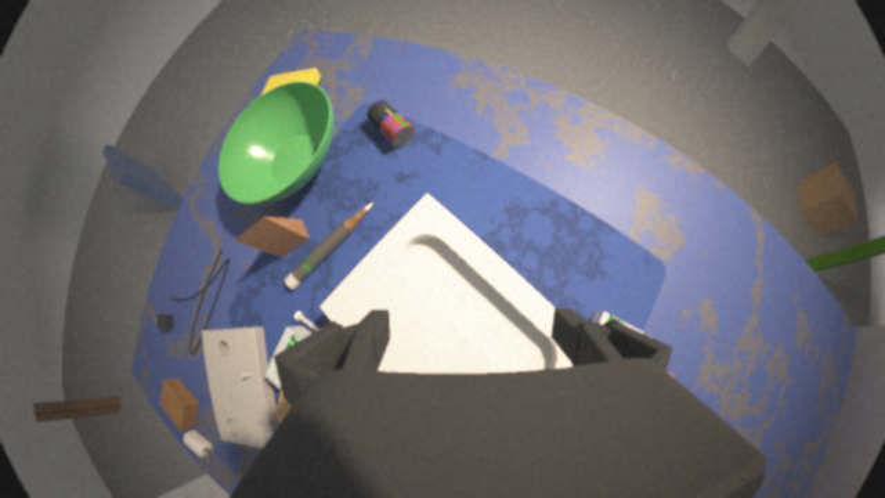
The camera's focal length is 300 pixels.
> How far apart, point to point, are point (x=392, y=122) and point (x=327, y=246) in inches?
7
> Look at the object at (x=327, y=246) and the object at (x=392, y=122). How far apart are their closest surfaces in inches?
3
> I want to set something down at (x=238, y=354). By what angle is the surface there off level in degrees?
0
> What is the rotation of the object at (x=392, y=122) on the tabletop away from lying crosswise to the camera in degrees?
51
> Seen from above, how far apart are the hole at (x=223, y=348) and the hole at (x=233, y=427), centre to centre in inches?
4
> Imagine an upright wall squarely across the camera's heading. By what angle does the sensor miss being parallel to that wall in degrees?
77
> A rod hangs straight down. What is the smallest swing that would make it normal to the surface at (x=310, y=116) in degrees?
45
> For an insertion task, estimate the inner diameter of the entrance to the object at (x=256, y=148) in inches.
7
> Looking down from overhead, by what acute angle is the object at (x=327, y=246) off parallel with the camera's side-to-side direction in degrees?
43
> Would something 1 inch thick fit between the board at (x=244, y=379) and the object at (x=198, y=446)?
Yes
